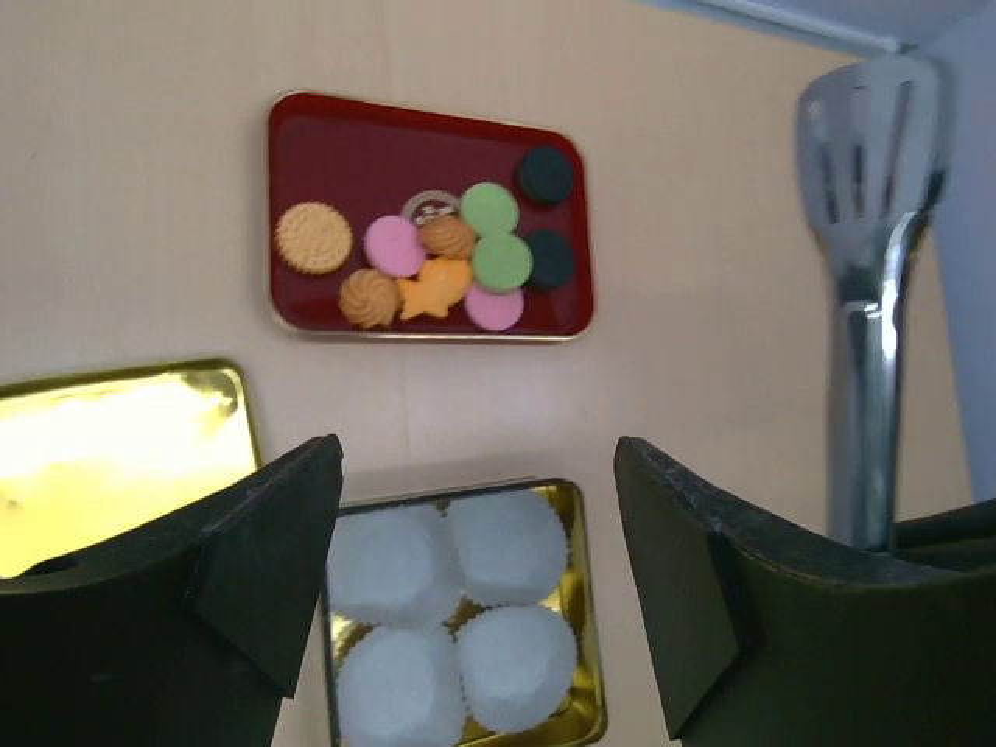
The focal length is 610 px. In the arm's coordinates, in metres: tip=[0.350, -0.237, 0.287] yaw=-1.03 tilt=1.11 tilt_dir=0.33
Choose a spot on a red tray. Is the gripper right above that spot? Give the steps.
Red tray: at (358, 156)
Spot straight below the gripper: (337, 476)
Gap right in the image: about 0.004 m
Gap up in the image: about 0.223 m
Image right, in the arm's axes = (cos(yaw), sin(yaw)) = (cos(-1.03), sin(-1.03)) = (0.515, -0.857)
Image up, in the arm's axes = (-sin(yaw), cos(yaw)) = (0.857, 0.515)
Move = gap right * image right + gap up * image up = 0.004 * (0.515, -0.857) + 0.223 * (0.857, 0.515) = (0.193, 0.111) m
Goal = tip + move = (0.350, -0.237) + (0.193, 0.111) = (0.543, -0.126) m
Length of the move = sqrt(0.193^2 + 0.111^2) = 0.223 m
Lined up (within 0.02 m)? 0.223 >= 0.02, so no
